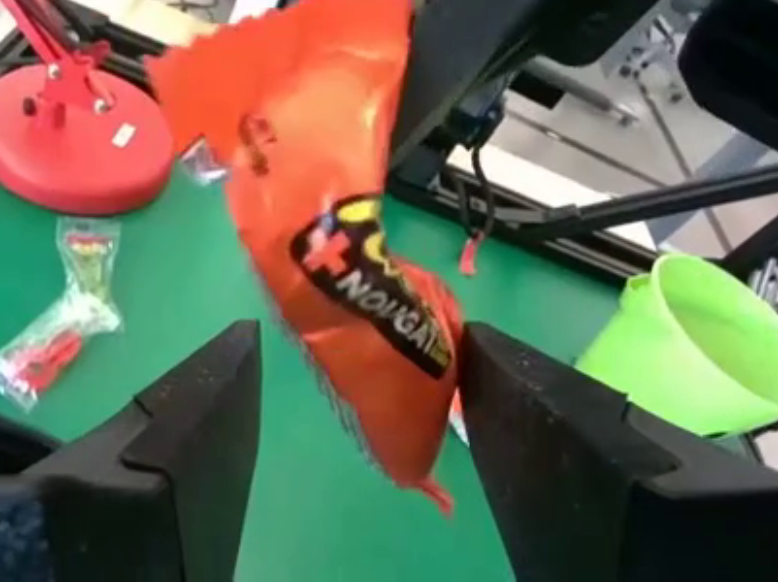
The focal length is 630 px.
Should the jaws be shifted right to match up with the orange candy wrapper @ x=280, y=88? no
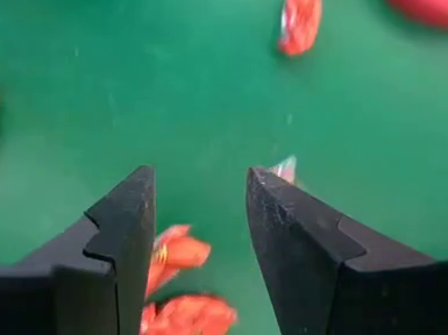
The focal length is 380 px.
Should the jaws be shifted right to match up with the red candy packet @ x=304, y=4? yes
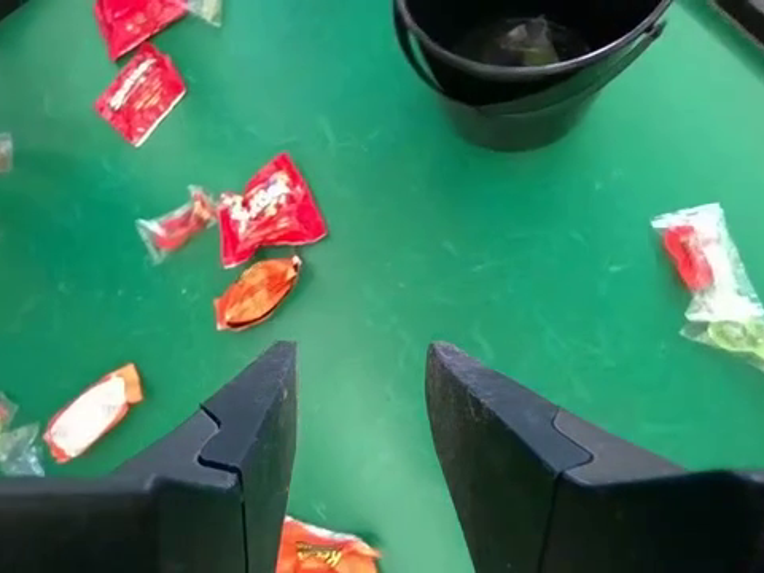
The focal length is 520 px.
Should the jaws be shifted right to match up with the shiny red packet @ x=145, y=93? no
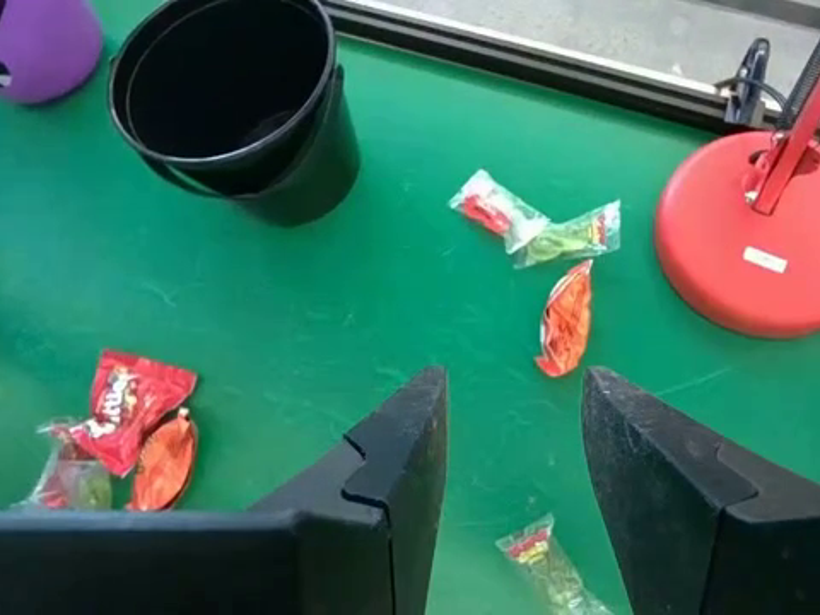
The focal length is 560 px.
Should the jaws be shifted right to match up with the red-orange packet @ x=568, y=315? yes
